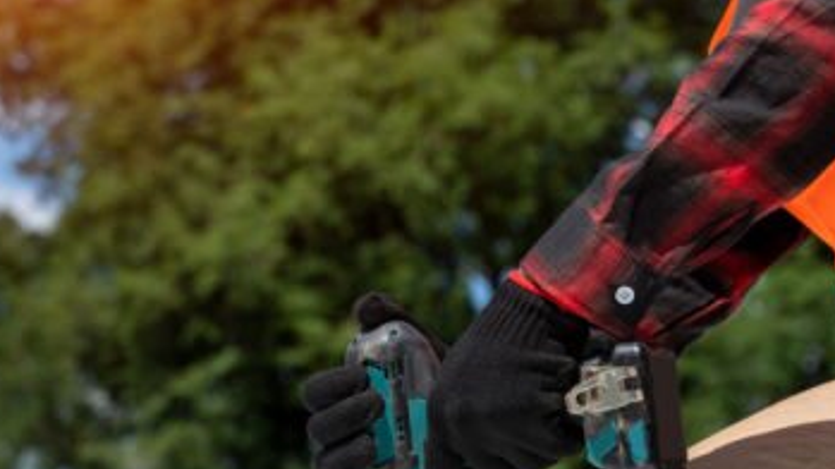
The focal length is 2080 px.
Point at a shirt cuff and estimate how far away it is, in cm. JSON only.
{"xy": [611, 283], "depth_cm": 119.4}
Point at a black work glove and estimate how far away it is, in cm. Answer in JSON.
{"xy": [503, 398], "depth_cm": 118.4}
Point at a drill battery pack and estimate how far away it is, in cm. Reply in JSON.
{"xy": [632, 415], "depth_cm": 118.4}
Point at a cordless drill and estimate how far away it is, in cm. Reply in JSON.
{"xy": [403, 431], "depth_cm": 125.3}
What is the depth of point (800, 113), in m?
1.163
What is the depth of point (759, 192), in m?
1.179
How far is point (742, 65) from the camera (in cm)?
116.6
